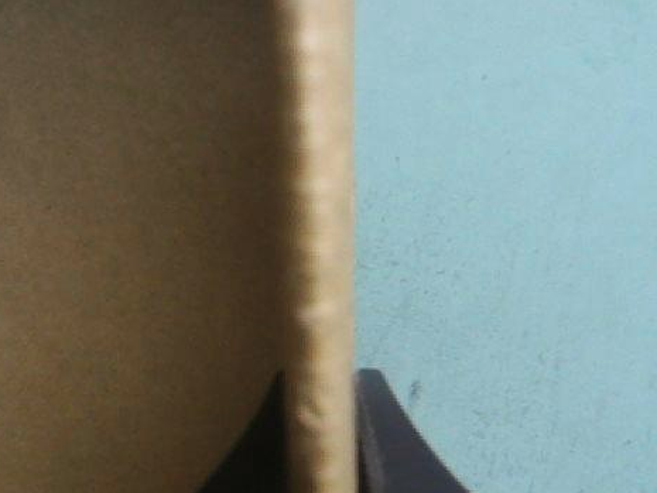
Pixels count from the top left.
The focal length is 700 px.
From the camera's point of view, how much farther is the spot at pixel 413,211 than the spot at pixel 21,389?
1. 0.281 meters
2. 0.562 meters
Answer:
1
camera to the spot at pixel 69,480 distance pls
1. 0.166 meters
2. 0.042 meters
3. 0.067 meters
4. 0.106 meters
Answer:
1
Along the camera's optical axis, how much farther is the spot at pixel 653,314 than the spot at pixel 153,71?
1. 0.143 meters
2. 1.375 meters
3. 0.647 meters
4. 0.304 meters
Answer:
4
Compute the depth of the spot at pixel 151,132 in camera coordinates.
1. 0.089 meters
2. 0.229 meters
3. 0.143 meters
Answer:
3
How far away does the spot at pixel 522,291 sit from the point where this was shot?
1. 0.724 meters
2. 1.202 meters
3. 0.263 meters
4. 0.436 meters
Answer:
4
